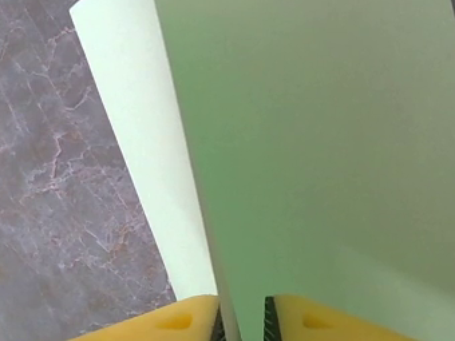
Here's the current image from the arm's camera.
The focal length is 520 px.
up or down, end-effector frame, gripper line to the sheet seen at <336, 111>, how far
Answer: up 3.1 cm
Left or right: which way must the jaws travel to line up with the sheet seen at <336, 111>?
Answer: right
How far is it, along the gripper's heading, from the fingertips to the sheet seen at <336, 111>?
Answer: 1.9 cm
